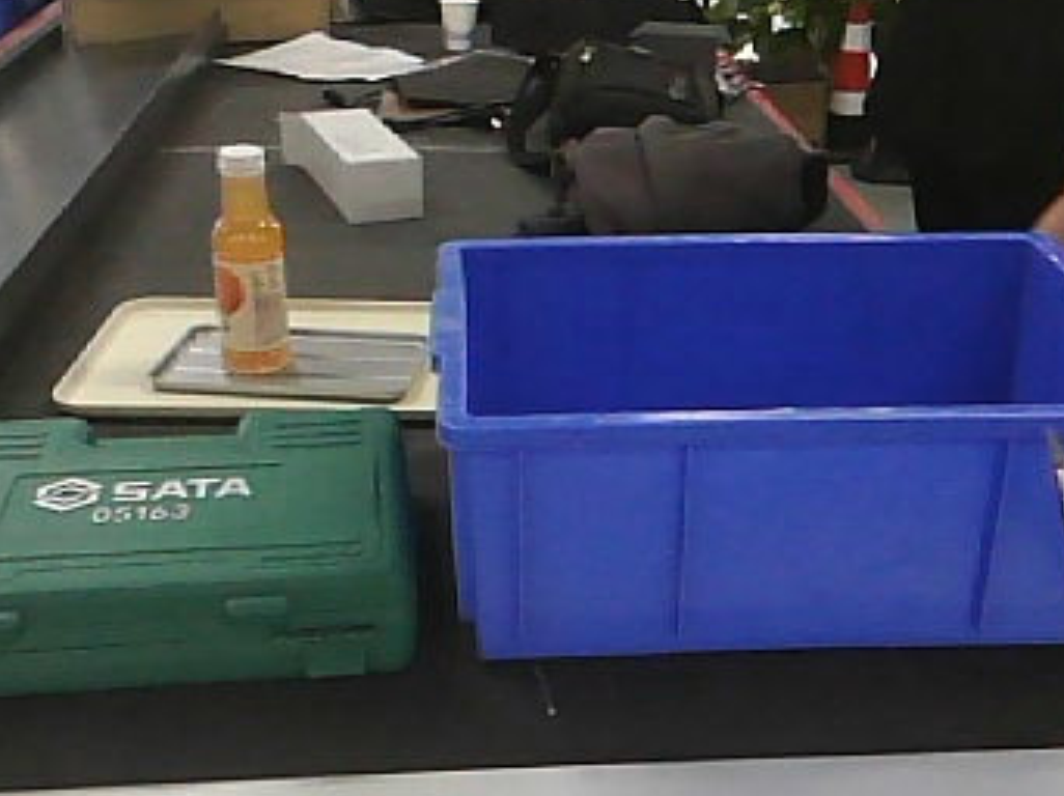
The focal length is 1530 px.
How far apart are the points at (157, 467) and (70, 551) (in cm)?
11.2
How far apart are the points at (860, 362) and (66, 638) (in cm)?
65.4
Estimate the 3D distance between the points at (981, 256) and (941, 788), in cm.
46.7
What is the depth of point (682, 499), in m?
0.920
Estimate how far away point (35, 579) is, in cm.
92.4
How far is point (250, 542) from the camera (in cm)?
96.5
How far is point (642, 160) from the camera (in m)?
1.636
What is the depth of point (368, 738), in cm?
94.0
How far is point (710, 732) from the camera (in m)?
0.945
